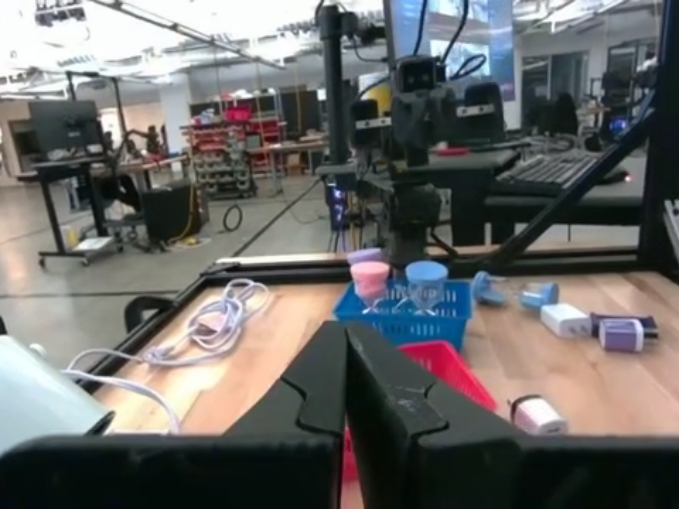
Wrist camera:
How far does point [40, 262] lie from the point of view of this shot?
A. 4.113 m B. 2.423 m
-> A. 4.113 m
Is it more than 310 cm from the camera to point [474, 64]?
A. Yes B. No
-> B. No
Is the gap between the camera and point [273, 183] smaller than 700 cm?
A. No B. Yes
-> B. Yes
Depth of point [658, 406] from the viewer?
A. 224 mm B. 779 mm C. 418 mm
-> C. 418 mm
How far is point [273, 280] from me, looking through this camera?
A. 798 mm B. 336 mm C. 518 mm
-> A. 798 mm
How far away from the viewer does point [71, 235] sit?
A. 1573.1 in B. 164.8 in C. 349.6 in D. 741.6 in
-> B. 164.8 in
